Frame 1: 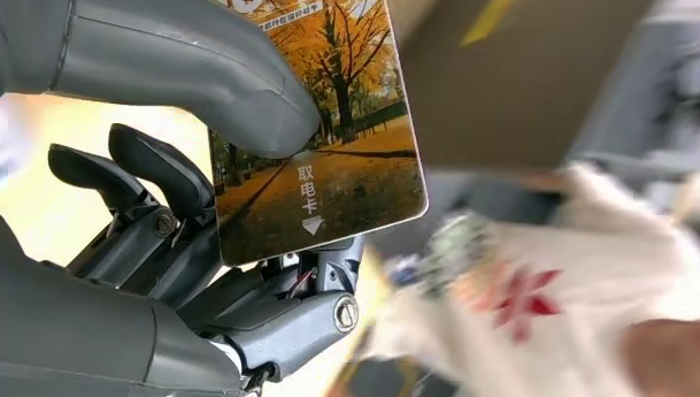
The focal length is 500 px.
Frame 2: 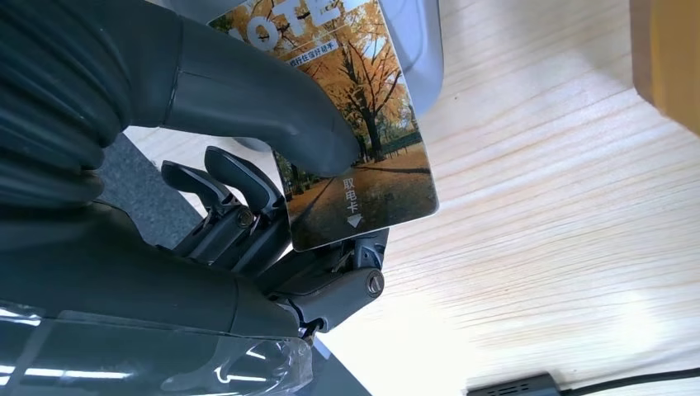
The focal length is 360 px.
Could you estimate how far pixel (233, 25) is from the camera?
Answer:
12.4 centimeters
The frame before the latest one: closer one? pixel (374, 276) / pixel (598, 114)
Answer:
Pixel (598, 114)
